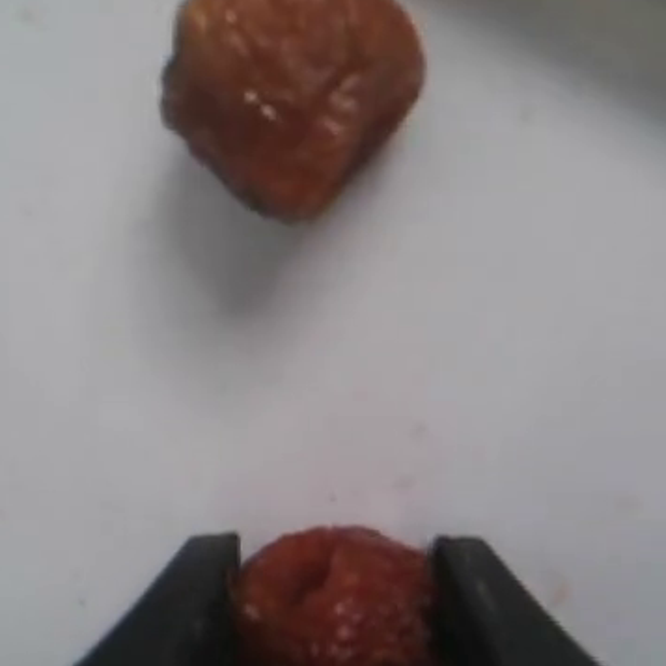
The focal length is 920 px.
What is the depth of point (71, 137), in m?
0.11
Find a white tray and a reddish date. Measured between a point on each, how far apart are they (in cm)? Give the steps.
White tray: pixel (637, 383), depth ≈ 11.0 cm
Reddish date: pixel (342, 638), depth ≈ 9.8 cm
Offset across the image ≈ 4.4 cm
Depth offset = 11.0 - 9.8 = 1.2 cm
Distance = √(offset across the image² + depth offset²) = √(4.4² + 1.2²) = 4.6 cm
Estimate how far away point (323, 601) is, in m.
0.10
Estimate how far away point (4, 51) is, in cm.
10.5
